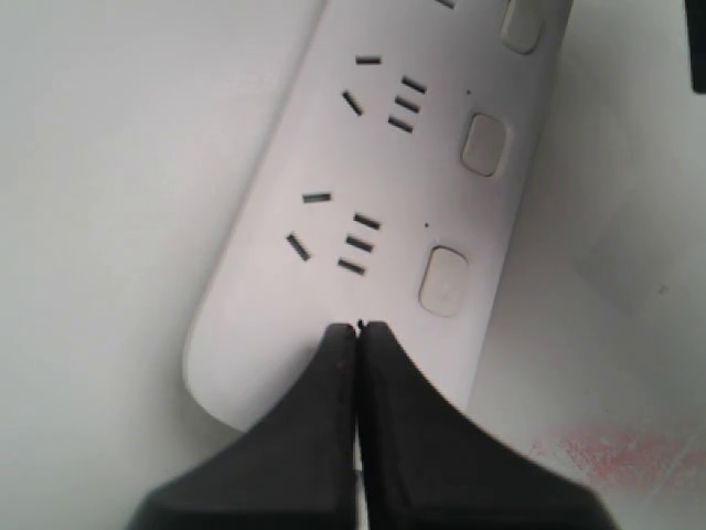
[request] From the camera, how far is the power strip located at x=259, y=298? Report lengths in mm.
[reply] 132
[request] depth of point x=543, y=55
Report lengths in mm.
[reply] 169
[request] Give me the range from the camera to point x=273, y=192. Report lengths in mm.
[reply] 141
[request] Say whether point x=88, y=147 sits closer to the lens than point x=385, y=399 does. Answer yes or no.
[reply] No.
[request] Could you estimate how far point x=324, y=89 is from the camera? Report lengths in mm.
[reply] 151
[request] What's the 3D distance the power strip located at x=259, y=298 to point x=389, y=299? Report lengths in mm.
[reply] 33
